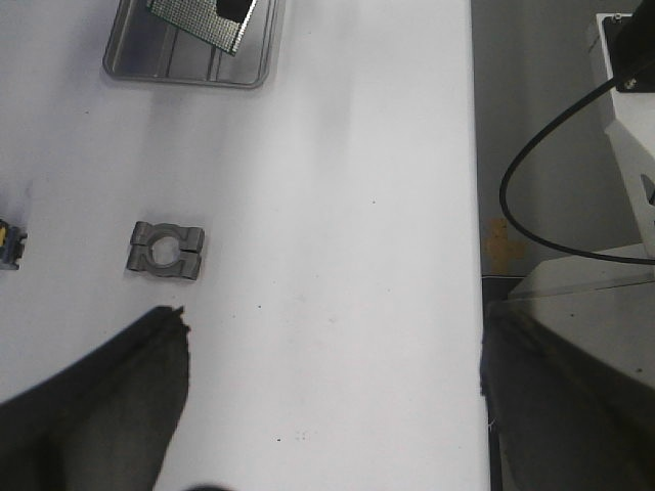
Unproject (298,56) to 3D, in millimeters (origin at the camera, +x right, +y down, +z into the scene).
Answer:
(-27, -149, 451)

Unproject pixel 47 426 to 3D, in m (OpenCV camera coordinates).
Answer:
(-0.037, 0.027, 0.067)

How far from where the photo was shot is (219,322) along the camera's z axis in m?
0.37

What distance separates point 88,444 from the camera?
0.246ft

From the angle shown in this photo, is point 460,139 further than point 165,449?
Yes

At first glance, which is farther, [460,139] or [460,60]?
[460,60]

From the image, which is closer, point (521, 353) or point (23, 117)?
point (521, 353)

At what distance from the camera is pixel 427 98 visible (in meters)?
0.43

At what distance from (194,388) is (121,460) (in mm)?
284

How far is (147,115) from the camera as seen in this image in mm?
429

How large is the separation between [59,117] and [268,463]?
326mm

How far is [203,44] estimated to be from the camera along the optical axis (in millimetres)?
452

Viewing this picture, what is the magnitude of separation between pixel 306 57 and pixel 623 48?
26.6 centimetres

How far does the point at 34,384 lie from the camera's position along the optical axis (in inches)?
13.89

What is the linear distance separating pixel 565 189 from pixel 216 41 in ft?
3.41

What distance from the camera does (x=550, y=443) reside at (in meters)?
0.09

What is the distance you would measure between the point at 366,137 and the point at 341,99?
0.141 feet

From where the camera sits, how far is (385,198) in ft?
1.32

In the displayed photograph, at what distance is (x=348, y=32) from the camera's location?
46.1 centimetres

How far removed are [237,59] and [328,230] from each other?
179 millimetres

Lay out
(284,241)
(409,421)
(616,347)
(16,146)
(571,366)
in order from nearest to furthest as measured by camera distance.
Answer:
(571,366) < (409,421) < (284,241) < (16,146) < (616,347)

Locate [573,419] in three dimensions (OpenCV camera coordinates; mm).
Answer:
(38, 31, 79)

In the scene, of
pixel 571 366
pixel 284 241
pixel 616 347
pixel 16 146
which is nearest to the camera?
pixel 571 366
